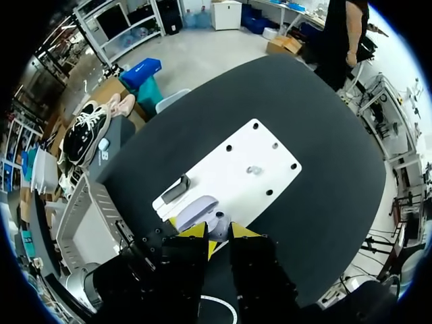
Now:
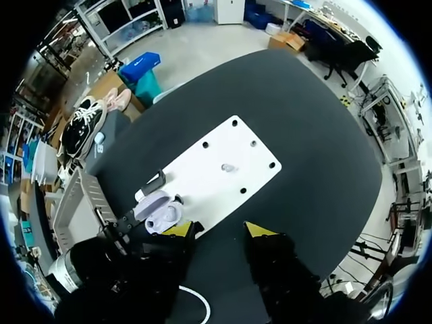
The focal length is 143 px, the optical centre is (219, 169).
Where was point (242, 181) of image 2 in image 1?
[268, 183]
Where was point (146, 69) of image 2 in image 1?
[147, 75]
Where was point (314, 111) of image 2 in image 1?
[324, 113]
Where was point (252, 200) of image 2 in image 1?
[278, 202]
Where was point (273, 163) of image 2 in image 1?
[295, 164]
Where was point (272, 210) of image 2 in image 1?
[296, 209]
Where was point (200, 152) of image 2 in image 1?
[224, 156]
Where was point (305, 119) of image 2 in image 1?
[317, 122]
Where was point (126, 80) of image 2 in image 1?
[127, 86]
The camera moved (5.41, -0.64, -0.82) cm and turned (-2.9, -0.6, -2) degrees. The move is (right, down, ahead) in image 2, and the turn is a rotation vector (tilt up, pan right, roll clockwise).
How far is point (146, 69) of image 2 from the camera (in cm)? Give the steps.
Same point in image 1: (147, 75)
Lens distortion: too large to triangulate
Depth by eye ≈ 87.7 cm
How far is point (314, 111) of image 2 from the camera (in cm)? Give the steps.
Same point in image 1: (324, 113)
Lens distortion: too large to triangulate
Depth by eye ≈ 31.4 cm
